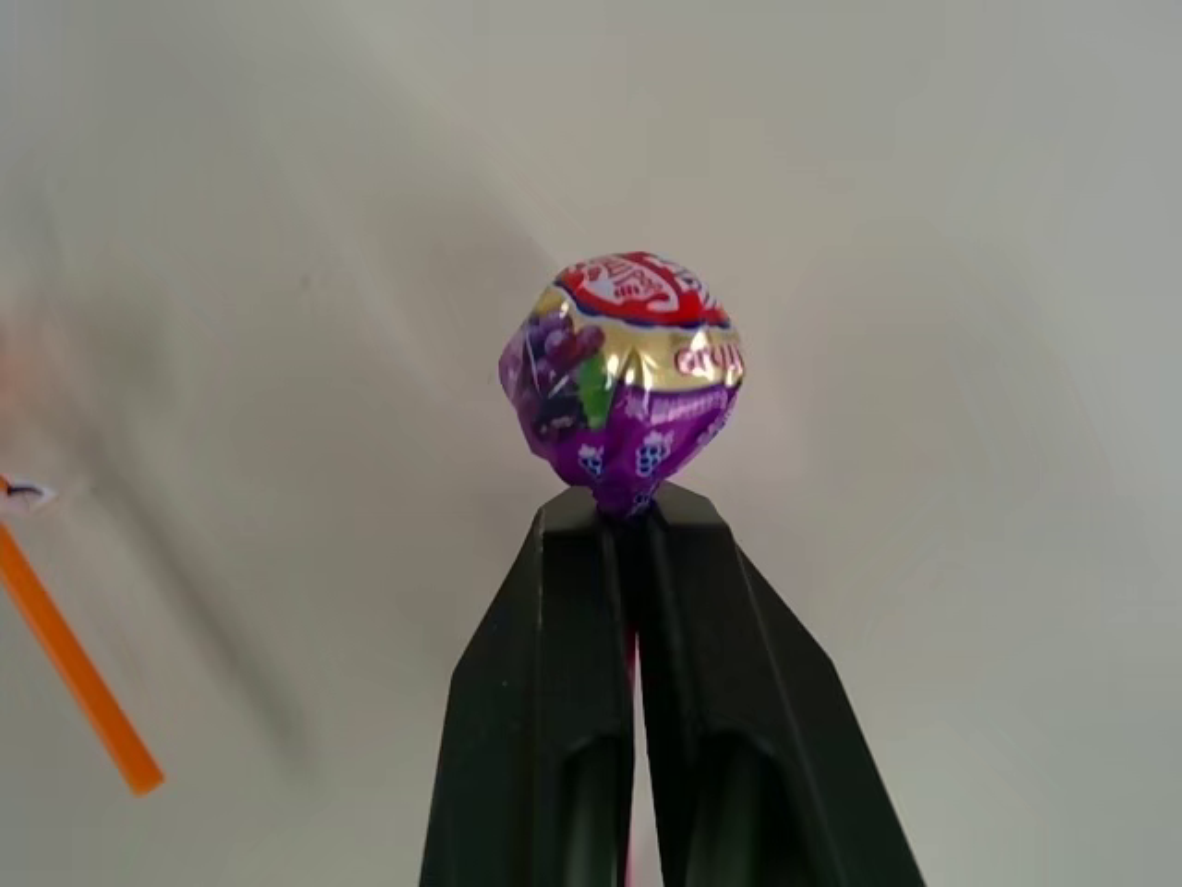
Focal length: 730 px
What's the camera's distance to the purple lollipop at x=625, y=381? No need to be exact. From where the picture was taken, the purple lollipop at x=625, y=381 is about 77 mm away.
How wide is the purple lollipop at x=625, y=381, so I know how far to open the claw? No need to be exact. From the image, the width of the purple lollipop at x=625, y=381 is estimated at 28 mm.
